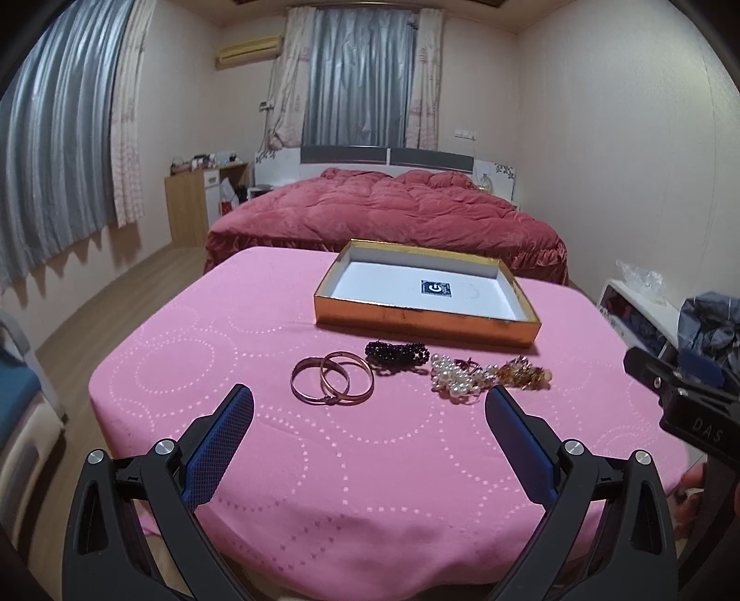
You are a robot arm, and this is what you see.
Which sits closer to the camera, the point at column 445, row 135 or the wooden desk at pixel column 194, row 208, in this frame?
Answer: the wooden desk at pixel column 194, row 208
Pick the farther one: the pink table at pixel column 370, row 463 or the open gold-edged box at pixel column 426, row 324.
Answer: the open gold-edged box
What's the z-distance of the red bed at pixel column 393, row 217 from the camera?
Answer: 118.0 centimeters
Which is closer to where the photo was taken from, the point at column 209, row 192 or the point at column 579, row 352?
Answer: the point at column 579, row 352
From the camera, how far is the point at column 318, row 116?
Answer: 258.0 centimeters
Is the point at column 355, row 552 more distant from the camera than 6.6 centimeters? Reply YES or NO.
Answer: YES
